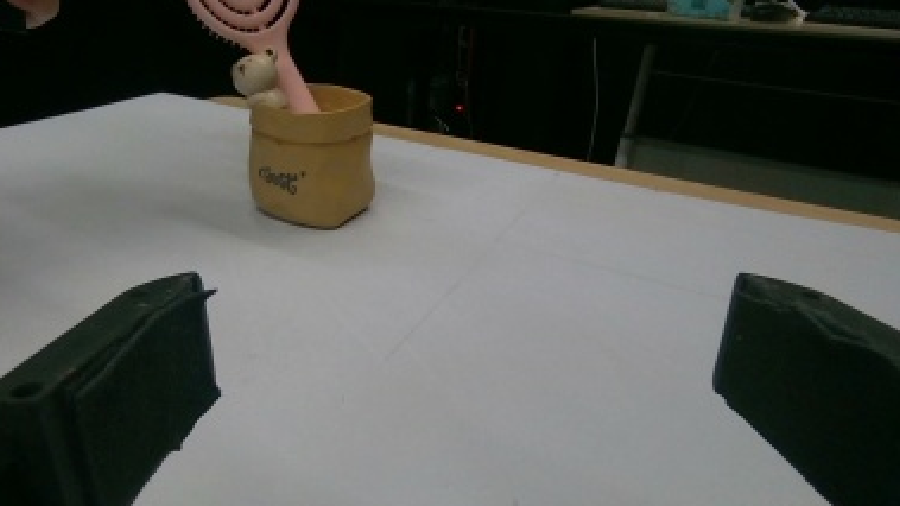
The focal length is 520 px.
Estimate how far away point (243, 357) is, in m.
0.230
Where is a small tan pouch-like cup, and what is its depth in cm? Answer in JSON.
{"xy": [309, 150], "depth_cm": 30.9}
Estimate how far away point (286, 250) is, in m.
0.313
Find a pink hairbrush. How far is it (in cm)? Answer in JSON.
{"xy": [248, 15], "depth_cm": 31.5}
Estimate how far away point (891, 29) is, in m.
1.016
